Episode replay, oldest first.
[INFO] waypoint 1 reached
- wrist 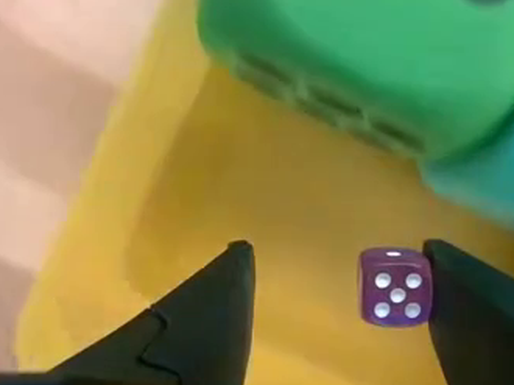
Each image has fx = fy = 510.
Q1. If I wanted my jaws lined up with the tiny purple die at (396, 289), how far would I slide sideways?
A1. Right 0.8 cm.

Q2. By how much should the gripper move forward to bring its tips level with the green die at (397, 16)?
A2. 1.9 cm.

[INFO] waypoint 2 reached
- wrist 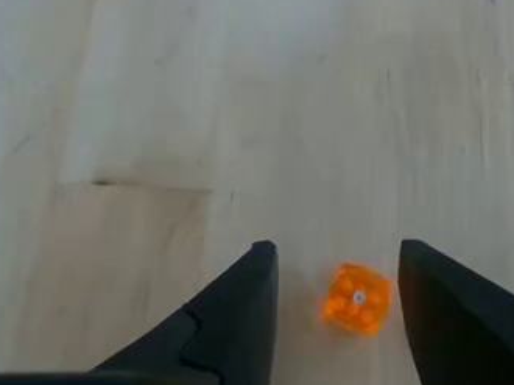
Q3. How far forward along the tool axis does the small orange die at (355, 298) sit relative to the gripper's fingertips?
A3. 0.5 cm.

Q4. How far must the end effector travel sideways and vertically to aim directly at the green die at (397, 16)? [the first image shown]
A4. Right 1.0 cm, then up 5.1 cm.

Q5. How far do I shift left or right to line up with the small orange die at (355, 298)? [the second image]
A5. Right 0.2 cm.

